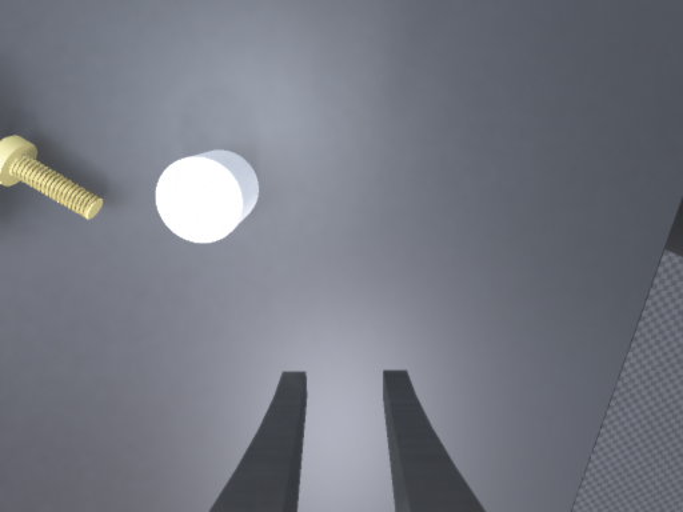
Compute the depth of the spot at pixel column 140, row 508 in camera coordinates. Answer: 24.3 centimeters
What is the distance between the camera and the cylinder at column 207, row 195? Answer: 16.4 centimeters
Would the spot at pixel column 578, row 507 be more than 300 centimeters from the camera in this shot? (Y/N) Answer: N
How far does the camera sit from the spot at pixel column 663, row 359? Answer: 104.7 centimeters
Estimate the camera's range to the bolt at column 43, row 179. Answer: 18.0 centimeters
Which has the lower depth value, the spot at pixel column 528, row 375 or the spot at pixel column 511, row 91? Answer: the spot at pixel column 511, row 91
What's the spatial distance between the bolt at column 43, row 179 and the spot at pixel column 578, row 507? Answer: 136.7 centimeters
